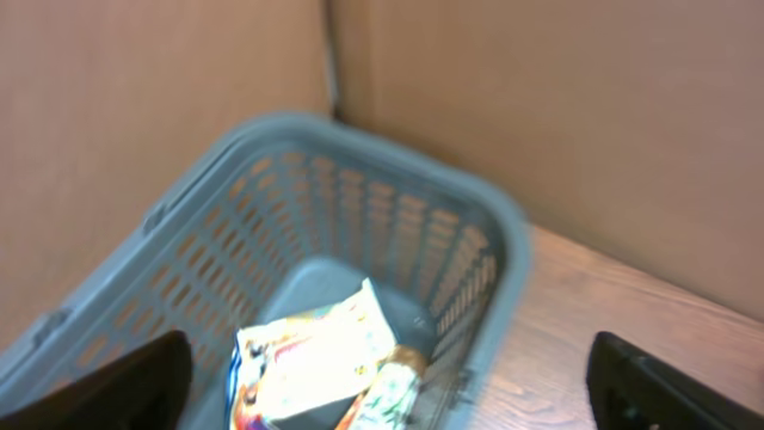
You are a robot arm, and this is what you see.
Input: How far is the packet near (306, 358) in front of your fingers, counting only the gripper's forward direction, in mm? Answer in JSON.
Output: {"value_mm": 282}
Input: How far should you strafe to line up with the packet near (306, 358), in mm? Answer in JSON. Positive means right.
Output: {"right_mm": -96}
Input: how much distance between gripper fingers and the basket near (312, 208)
[mm] Answer in JSON.
Output: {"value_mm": 396}
